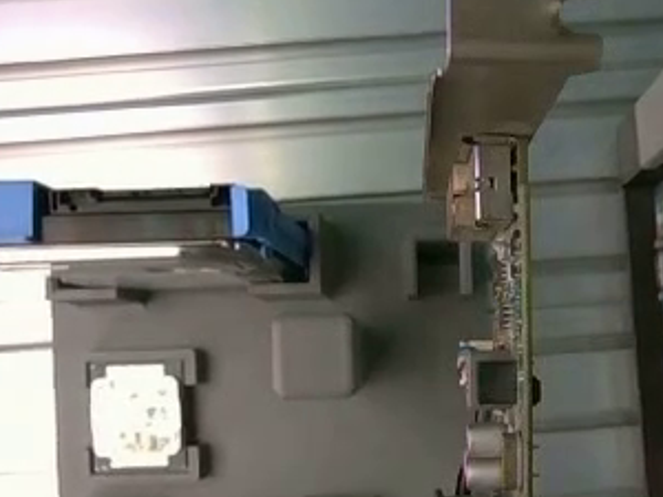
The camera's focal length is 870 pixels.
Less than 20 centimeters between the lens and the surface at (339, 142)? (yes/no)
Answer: No.
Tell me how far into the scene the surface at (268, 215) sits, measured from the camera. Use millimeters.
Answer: Around 307 millimeters.
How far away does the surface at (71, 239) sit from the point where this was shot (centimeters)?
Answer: Around 30.7 centimeters.
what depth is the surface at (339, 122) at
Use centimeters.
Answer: Around 46.2 centimeters.
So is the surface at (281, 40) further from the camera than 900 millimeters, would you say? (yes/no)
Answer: No.
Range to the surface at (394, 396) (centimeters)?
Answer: Around 43.5 centimeters.
